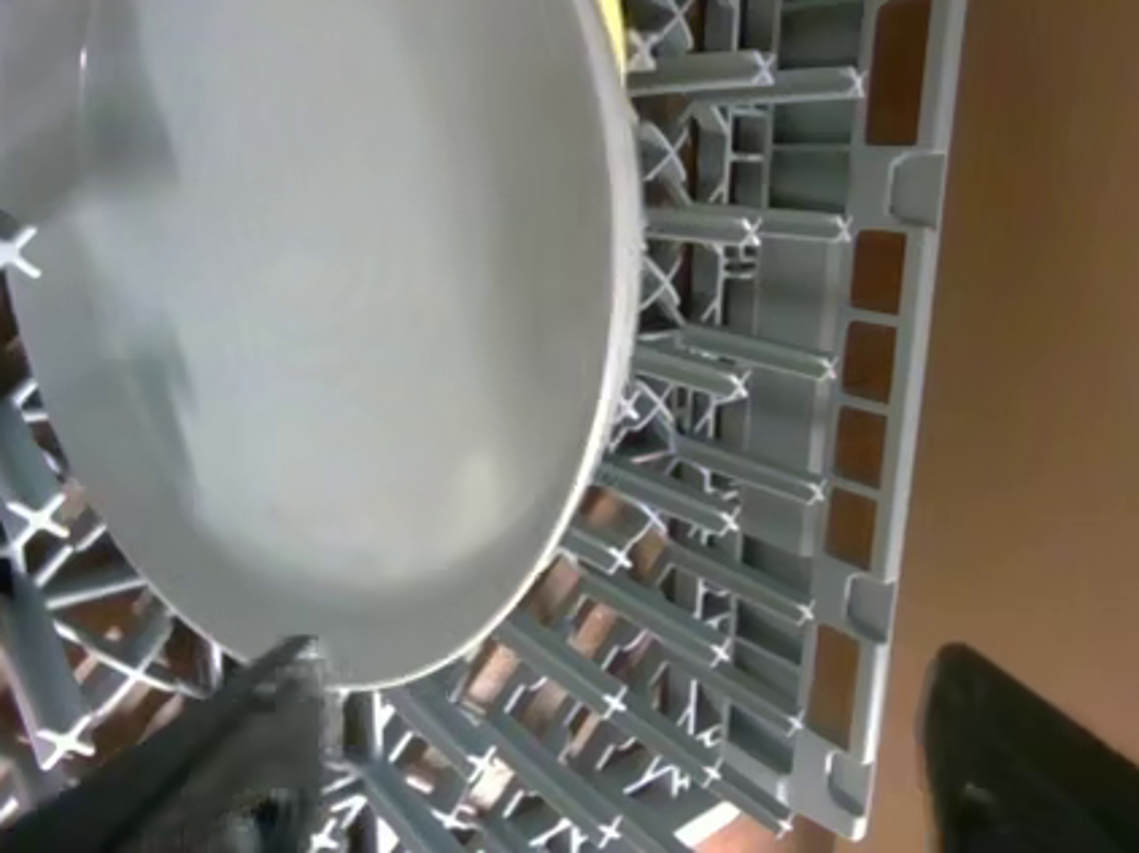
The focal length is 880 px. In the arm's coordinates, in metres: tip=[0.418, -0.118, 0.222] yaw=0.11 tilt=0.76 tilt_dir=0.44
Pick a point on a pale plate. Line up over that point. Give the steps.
Pale plate: at (298, 287)
Where the gripper would land: (156, 390)
Error right in the image ≈ 0.017 m
Error up in the image ≈ 0.030 m
Image right, in the arm's axes = (cos(yaw), sin(yaw)) = (cos(0.11), sin(0.11)) = (0.994, 0.110)
Image up, in the arm's axes = (-sin(yaw), cos(yaw)) = (-0.110, 0.994)
Move = error right × image right + error up × image up = 0.017 × (0.994, 0.110) + 0.030 × (-0.110, 0.994) = (0.014, 0.032) m
New position = tip + move = (0.418, -0.118) + (0.014, 0.032) = (0.432, -0.086) m
Length of the move = √(0.014² + 0.032²) = 0.035 m
Already lined up (within 0.02 m)? 0.035 ≥ 0.02, so no
